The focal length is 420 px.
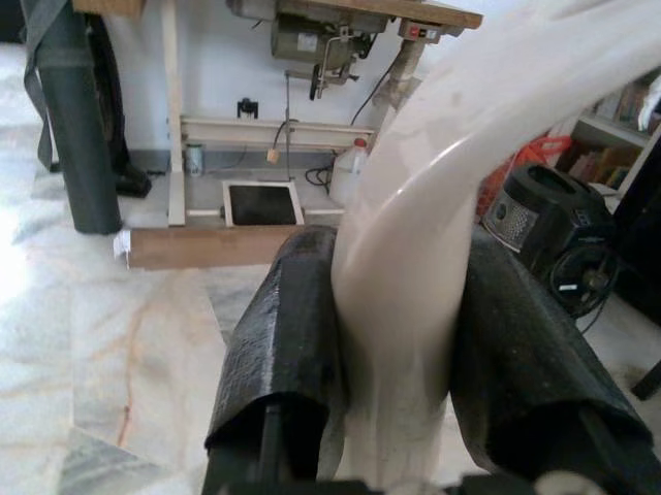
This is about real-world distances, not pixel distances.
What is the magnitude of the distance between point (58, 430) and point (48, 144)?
0.72 metres

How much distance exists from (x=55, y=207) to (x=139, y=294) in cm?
49.4

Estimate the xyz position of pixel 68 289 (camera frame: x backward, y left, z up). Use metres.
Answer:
(-1.008, 0.641, -0.117)

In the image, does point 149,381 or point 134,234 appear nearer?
point 149,381

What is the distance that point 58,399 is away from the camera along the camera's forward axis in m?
0.79

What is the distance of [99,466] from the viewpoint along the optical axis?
28.20 inches

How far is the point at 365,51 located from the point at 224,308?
2.980 feet

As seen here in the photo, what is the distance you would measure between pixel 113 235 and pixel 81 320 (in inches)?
13.09

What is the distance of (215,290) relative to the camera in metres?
1.08

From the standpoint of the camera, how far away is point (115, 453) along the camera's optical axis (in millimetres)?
736

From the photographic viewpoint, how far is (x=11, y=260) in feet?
3.46

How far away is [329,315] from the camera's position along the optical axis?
0.208 ft

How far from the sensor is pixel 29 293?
978 mm

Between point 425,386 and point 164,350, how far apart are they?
95.0 cm

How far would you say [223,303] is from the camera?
1051 mm

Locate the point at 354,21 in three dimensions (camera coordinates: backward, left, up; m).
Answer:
(-1.108, -0.060, 0.588)

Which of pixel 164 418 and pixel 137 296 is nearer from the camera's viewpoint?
pixel 164 418

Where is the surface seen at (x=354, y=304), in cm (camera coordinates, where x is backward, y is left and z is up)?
(-6.3, -0.3, -0.9)

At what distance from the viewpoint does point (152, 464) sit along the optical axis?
2.399 feet

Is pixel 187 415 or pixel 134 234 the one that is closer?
pixel 187 415

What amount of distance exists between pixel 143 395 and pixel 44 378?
196 mm
